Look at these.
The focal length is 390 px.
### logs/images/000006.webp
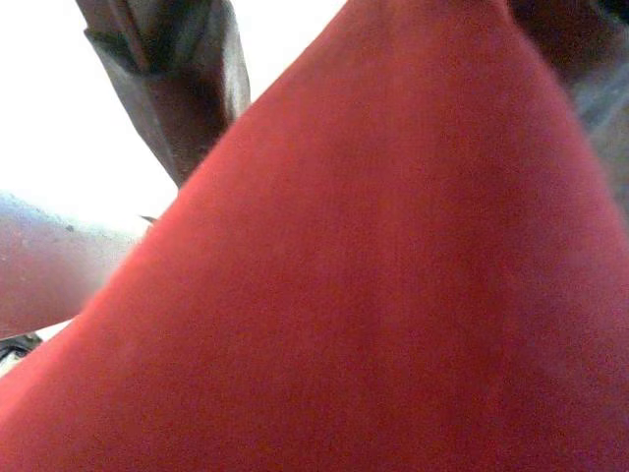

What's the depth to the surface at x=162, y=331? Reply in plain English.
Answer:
Estimated at 5.0 cm.
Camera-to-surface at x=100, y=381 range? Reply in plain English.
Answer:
Approximately 5.5 cm.
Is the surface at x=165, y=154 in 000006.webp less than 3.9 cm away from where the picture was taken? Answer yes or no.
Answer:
No
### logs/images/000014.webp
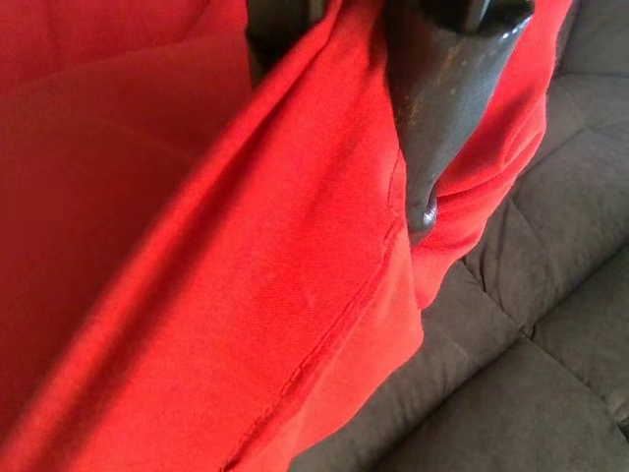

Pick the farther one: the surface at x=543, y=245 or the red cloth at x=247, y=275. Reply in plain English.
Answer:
The surface at x=543, y=245, it's more distant.
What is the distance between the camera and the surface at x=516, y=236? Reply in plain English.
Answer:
Its depth is about 66.0 cm.
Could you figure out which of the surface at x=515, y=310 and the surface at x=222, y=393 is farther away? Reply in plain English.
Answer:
Farther: the surface at x=515, y=310
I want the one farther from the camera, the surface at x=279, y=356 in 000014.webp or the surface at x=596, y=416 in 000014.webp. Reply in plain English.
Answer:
My answer is the surface at x=596, y=416 in 000014.webp.
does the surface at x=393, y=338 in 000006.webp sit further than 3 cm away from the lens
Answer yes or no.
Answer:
Yes
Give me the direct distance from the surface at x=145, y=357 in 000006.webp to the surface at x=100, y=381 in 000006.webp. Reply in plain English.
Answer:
They're about 1.3 cm apart.
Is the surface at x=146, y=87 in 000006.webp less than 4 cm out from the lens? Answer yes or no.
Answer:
No
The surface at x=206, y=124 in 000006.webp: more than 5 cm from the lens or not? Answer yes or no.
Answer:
Yes
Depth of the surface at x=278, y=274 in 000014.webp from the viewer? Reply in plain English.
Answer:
I'd say 6.1 cm.
